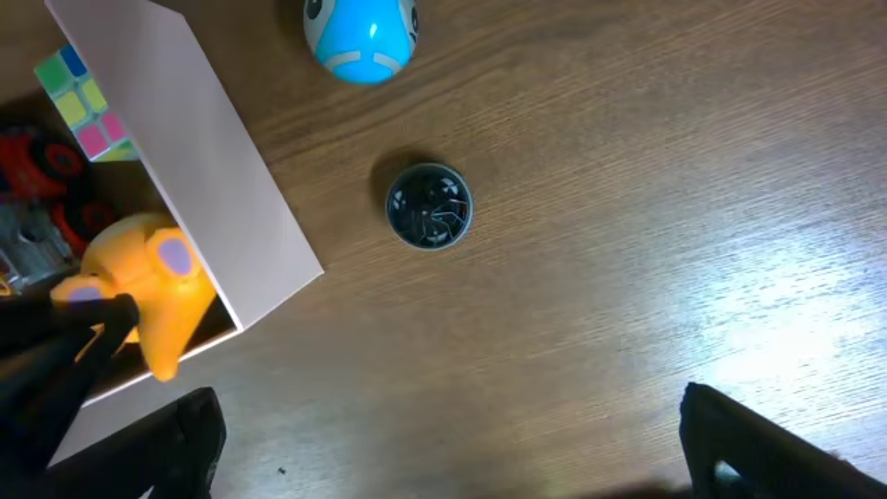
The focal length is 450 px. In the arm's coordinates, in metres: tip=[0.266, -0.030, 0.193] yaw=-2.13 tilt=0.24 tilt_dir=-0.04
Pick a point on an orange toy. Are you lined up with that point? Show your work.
Orange toy: at (140, 258)
Going straight down, the gripper lands at: (479, 234)
Offset right in the picture: about -0.157 m
Offset up in the picture: about 0.002 m
Picture right, in the arm's axes = (cos(yaw), sin(yaw)) = (cos(-2.13), sin(-2.13)) = (-0.531, -0.848)
Picture up, in the arm's axes = (-sin(yaw), cos(yaw)) = (0.848, -0.531)
Move = offset right * picture right + offset up * picture up = -0.157 * (-0.531, -0.848) + 0.002 * (0.848, -0.531) = (0.085, 0.132) m
New position = tip + move = (0.266, -0.030) + (0.085, 0.132) = (0.351, 0.102) m
Distance to move = sqrt(0.085^2 + 0.132^2) = 0.157 m
Lined up (within 0.02 m)? 0.157 >= 0.02, so no
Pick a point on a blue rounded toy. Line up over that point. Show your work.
Blue rounded toy: at (362, 32)
Going straight down, the gripper lands at: (479, 234)
Offset right in the picture: about -0.058 m
Offset up in the picture: about 0.109 m
Picture right, in the arm's axes = (cos(yaw), sin(yaw)) = (cos(-2.13), sin(-2.13)) = (-0.531, -0.848)
Picture up, in the arm's axes = (-sin(yaw), cos(yaw)) = (0.848, -0.531)
Move = offset right * picture right + offset up * picture up = -0.058 * (-0.531, -0.848) + 0.109 * (0.848, -0.531) = (0.123, -0.009) m
New position = tip + move = (0.266, -0.030) + (0.123, -0.009) = (0.389, -0.039) m
Distance to move = sqrt(0.123^2 + (-0.009)^2) = 0.123 m
Lined up before the move (within 0.02 m)? 0.123 >= 0.02, so no
